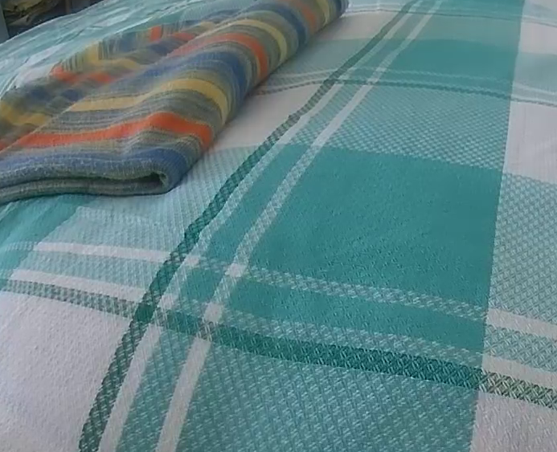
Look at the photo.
Looking at the spot at <261, 311> and the spot at <458, 164>, the camera sits closer to the spot at <261, 311>.
Looking at the spot at <448, 399> and the spot at <83, 176>, the camera sits closer to the spot at <448, 399>.
Looking at the spot at <468, 187> and the spot at <467, 140>, the camera sits closer to the spot at <468, 187>.
